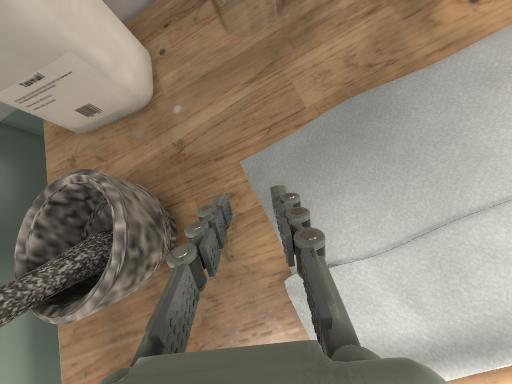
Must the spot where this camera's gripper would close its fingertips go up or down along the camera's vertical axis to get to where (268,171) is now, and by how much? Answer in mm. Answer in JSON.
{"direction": "up", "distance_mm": 40}

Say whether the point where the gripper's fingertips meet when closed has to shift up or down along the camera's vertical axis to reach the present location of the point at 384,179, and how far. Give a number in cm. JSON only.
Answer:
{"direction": "up", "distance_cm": 2.8}

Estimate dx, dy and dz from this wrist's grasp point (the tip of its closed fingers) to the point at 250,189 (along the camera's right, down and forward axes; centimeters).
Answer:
(-0.2, -1.9, 7.2)

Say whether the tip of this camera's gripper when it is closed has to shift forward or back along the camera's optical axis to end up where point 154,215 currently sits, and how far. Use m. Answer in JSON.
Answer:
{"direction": "forward", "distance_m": 0.031}

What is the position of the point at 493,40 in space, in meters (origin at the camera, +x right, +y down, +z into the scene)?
(0.230, -0.147, 0.180)

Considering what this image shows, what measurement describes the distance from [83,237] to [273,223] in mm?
218

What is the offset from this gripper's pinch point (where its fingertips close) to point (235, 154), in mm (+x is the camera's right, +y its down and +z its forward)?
(-22, -63, 86)

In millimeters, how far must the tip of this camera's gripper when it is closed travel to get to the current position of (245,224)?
70

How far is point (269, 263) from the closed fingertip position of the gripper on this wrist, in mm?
82

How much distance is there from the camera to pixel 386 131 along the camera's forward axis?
19.2 cm

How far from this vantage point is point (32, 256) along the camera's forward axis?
0.174 metres

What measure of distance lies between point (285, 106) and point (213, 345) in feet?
0.931

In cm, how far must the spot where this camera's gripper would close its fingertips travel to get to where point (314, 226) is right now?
8.2

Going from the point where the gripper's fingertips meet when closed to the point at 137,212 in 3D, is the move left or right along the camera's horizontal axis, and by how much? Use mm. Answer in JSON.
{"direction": "left", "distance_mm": 98}

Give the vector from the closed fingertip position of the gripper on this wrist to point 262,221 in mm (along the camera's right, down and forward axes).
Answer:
(12, 18, 61)

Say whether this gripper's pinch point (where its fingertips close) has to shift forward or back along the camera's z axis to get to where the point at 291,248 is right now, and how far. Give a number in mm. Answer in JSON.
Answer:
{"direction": "back", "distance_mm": 51}

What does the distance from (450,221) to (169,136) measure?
332 mm

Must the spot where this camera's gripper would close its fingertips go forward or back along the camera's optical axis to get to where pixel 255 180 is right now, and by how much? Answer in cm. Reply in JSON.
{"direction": "forward", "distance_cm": 7.1}

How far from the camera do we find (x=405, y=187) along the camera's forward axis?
0.179m

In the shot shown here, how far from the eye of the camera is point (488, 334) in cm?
14.3
